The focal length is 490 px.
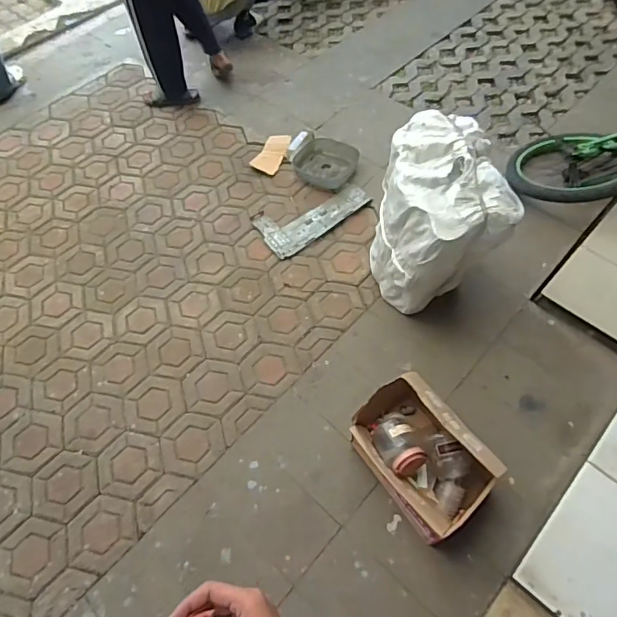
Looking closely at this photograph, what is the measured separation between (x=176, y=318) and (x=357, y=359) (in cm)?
70.9

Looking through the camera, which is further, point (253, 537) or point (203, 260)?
point (203, 260)

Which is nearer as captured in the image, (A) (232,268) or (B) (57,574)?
(B) (57,574)

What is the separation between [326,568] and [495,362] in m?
0.844

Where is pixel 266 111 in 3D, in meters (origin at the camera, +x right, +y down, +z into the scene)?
(-0.214, -1.004, 2.495)

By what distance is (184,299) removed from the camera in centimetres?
191.8

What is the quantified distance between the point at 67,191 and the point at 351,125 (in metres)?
1.396

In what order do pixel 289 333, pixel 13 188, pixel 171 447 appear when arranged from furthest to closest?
pixel 13 188
pixel 289 333
pixel 171 447

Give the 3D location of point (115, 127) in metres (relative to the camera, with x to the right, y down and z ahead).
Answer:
(-0.972, -0.913, 2.468)

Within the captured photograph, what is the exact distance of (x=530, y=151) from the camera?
2.168 m

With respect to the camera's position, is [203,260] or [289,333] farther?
[203,260]

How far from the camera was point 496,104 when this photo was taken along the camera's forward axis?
2.472 m

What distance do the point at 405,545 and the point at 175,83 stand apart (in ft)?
7.353

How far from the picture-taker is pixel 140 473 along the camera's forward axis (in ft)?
5.102

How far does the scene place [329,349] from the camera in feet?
5.722

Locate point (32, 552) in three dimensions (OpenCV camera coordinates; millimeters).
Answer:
(-823, 728, 1459)

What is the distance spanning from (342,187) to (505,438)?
1225mm

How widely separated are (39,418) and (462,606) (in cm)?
145.1

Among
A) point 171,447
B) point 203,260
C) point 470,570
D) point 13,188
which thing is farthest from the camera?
point 13,188

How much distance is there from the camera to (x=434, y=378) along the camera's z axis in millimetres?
1634

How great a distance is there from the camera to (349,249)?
1.985m

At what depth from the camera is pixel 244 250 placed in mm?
2021

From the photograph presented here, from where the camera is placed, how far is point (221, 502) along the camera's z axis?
1.488 metres
